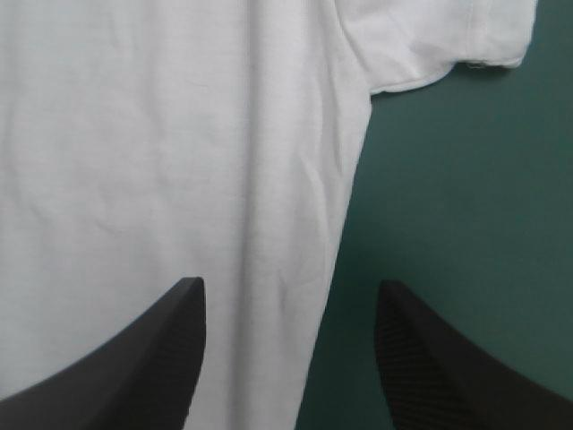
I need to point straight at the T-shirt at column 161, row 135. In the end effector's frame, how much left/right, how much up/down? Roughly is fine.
5 cm to the left and 3 cm up
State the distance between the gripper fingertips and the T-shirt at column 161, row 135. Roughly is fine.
10 cm
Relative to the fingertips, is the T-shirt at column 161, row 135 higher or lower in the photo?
higher
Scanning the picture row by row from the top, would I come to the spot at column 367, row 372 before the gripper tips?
no
